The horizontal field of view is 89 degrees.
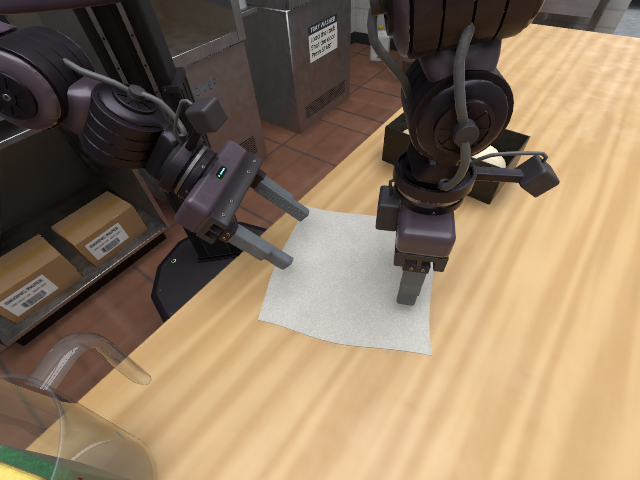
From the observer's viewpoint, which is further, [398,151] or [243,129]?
[243,129]

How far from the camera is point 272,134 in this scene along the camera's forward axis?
2316 millimetres

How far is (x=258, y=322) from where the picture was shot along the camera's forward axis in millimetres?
381

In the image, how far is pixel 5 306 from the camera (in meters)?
1.224

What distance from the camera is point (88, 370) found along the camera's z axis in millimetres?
1271

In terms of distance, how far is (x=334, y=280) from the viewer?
41.2 cm

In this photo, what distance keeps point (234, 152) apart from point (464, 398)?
35.5 centimetres

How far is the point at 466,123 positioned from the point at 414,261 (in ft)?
0.455

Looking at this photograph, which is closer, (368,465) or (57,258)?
(368,465)

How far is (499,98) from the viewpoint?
0.670 feet

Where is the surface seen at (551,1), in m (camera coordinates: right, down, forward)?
(1.334, -1.375, 1.869)

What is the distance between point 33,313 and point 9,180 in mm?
727

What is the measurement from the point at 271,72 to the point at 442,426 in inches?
87.12

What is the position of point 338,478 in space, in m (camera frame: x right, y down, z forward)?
(0.016, 0.206, 0.280)

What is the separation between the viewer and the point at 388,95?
2.600m

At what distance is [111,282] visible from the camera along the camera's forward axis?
5.062ft

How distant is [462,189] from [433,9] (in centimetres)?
13.6

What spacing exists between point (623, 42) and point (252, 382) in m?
1.195

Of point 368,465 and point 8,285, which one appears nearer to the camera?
point 368,465

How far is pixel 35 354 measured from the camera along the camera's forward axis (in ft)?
4.353

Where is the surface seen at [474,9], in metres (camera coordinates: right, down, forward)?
(0.080, -0.120, 0.169)

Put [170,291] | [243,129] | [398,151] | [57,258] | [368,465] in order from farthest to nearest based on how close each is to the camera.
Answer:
[243,129] → [57,258] → [170,291] → [398,151] → [368,465]

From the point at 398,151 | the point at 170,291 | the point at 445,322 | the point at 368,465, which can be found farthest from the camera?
the point at 170,291
